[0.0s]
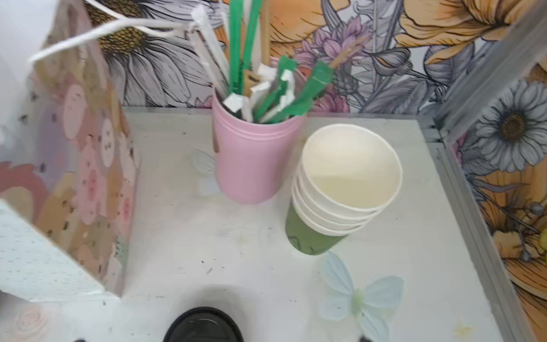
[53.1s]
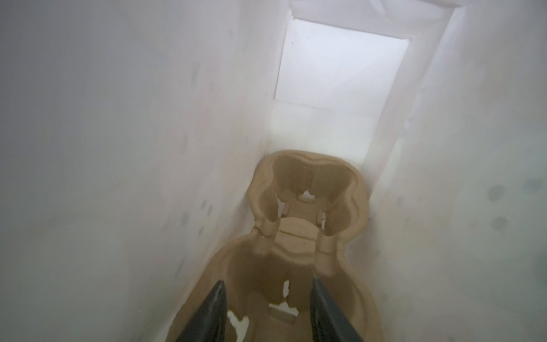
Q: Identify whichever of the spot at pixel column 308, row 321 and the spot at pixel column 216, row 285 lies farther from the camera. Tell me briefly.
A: Farther: the spot at pixel column 308, row 321
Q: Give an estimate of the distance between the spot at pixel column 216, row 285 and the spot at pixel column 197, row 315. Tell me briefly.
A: Looks like 0.018 m.
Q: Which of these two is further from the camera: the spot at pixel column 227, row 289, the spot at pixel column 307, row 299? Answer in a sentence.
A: The more distant is the spot at pixel column 307, row 299.
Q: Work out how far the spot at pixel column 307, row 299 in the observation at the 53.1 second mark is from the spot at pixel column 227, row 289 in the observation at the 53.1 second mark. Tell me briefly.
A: roughly 0.080 m
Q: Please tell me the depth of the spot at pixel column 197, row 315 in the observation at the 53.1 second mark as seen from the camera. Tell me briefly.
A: Close to 0.071 m.
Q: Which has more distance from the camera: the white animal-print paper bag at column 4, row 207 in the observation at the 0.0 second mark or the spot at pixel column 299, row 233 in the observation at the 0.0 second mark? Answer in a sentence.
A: The more distant is the spot at pixel column 299, row 233 in the observation at the 0.0 second mark.
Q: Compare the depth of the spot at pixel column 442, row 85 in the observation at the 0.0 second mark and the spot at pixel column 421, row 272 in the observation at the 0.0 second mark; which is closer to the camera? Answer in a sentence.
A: The spot at pixel column 421, row 272 in the observation at the 0.0 second mark sits closer.
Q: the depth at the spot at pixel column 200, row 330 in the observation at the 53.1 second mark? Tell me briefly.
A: 0.064 m or so.
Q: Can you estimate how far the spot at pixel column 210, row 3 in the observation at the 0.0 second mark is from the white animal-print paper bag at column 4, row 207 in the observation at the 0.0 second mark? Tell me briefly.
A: Around 0.348 m.
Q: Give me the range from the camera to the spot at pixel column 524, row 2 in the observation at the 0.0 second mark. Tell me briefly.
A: Roughly 0.451 m from the viewpoint.
